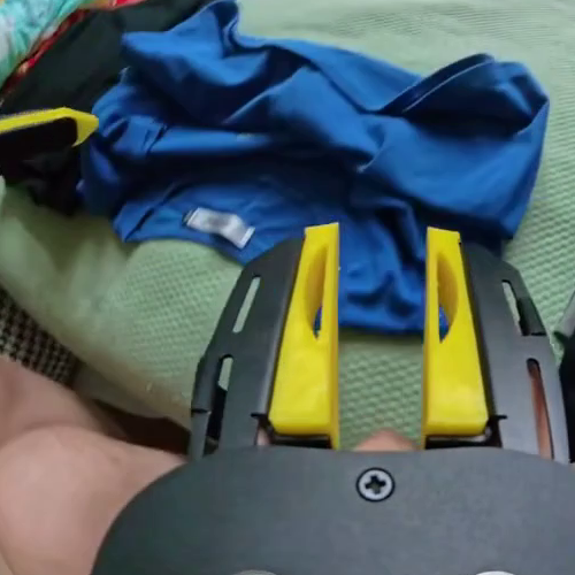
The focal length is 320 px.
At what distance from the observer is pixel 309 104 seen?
0.742ft

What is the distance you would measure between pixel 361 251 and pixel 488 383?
0.541 feet

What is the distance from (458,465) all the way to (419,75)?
1.072ft

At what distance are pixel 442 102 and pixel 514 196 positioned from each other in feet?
0.312

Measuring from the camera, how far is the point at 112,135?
282 millimetres

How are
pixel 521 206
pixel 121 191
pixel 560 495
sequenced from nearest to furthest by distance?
pixel 560 495, pixel 521 206, pixel 121 191

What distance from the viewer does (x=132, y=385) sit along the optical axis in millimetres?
289

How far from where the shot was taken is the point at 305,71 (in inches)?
9.36

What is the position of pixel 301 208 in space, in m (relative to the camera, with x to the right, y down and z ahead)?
(0.010, -0.059, 0.242)

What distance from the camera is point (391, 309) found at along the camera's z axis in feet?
0.661

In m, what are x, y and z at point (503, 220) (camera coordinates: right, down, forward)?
(0.141, -0.042, 0.176)

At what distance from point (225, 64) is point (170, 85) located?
58mm

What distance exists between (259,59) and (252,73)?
0.023 metres

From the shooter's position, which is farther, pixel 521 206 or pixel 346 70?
pixel 346 70

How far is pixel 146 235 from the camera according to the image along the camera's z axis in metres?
0.286

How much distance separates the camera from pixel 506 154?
0.597 ft

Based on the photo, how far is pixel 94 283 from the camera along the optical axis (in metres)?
0.305

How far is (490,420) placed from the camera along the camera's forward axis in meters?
0.057

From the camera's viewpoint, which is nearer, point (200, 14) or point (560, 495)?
point (560, 495)

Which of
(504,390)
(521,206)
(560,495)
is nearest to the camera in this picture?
(560,495)

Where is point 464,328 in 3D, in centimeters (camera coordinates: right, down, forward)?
(4.3, 1.1, 7.2)

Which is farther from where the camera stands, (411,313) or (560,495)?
(411,313)

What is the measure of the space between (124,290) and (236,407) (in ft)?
0.836
